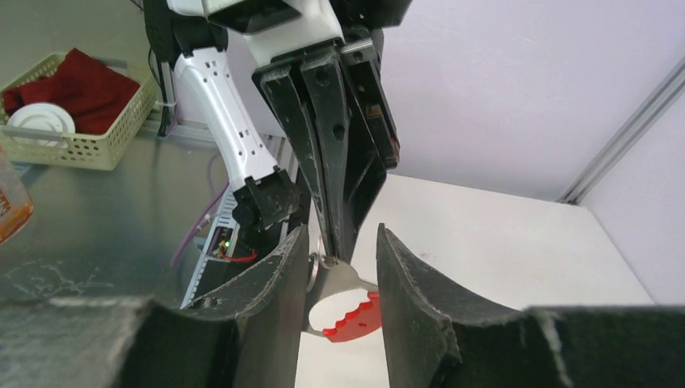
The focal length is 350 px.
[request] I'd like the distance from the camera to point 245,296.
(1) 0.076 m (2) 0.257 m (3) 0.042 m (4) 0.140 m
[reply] 1
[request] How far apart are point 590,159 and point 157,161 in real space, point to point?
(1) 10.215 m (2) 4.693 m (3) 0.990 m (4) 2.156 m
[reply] 3
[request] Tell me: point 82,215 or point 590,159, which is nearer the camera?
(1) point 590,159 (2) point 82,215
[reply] 2
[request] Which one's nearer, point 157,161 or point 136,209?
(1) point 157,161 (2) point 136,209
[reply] 2
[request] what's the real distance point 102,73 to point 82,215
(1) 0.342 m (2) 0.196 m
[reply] 1
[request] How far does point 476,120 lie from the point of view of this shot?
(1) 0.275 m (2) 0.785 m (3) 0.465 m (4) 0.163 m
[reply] 2
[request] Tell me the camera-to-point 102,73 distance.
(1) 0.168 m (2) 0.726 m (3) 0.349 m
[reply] 2
